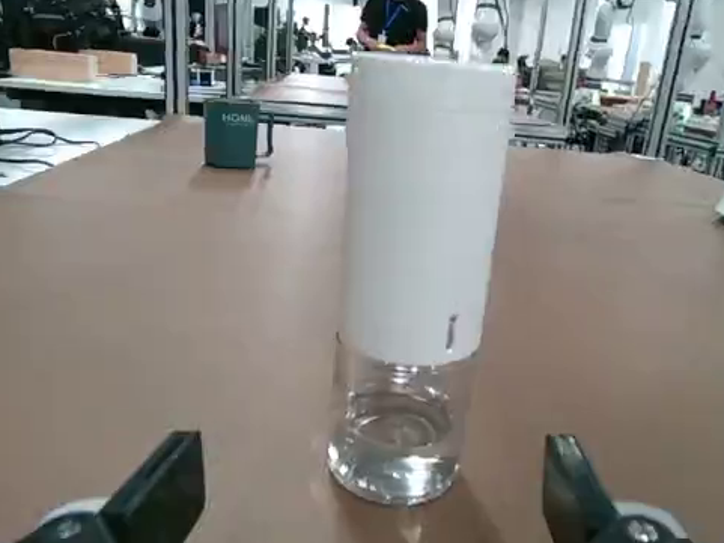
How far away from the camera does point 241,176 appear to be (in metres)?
0.84

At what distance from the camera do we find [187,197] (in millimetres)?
712

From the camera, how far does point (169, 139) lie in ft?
3.63

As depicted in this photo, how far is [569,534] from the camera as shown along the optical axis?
0.11 metres

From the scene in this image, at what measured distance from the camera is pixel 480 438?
29.9 centimetres

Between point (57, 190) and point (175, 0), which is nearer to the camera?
point (57, 190)

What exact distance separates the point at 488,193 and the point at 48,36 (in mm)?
2746

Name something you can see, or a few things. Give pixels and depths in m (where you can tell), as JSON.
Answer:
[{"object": "small clear cylindrical bottle", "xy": [404, 432]}, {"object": "smooth brown tabletop", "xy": [104, 319], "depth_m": 0.398}]

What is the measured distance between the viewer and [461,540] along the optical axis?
23.5cm

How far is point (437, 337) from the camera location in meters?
0.23

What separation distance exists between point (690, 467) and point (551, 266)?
29.9 centimetres

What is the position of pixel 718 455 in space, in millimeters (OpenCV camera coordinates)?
(187, 97, 294)

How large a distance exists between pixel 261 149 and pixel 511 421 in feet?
2.72

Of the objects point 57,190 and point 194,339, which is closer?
point 194,339

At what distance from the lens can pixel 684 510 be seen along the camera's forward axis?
10.04 inches

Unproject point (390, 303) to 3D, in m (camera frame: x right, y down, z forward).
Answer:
(0.012, 0.012, 0.230)

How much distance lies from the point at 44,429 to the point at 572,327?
1.122 feet

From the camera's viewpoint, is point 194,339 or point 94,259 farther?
point 94,259
